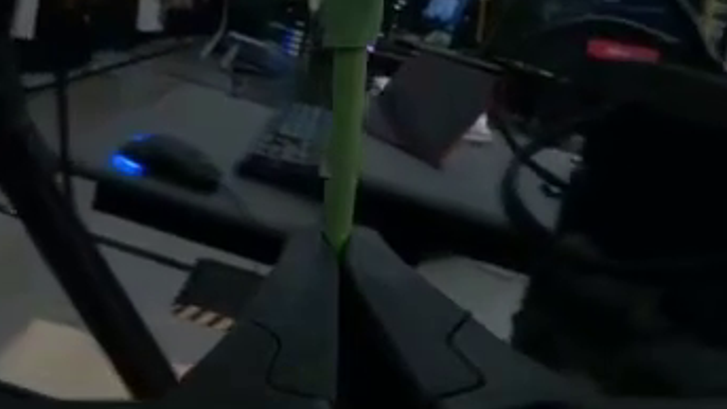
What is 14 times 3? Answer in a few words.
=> It's 42.
Where along the depth axis is the spot at pixel [191, 185], counting from the camera? Give it in cm.
=> 74.1
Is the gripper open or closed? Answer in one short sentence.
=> It is closed around a thin green object.
Which is more close to camera, the green stem near [346, 117] or the spot at pixel [193, 306]?
=> green stem near [346, 117]
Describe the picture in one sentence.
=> A dark gripper holds a green, stem-like object upright in front of a dim, cluttered desk with a mouse and a keyboard.
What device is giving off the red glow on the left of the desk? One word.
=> Mouse, but its glow is blue.
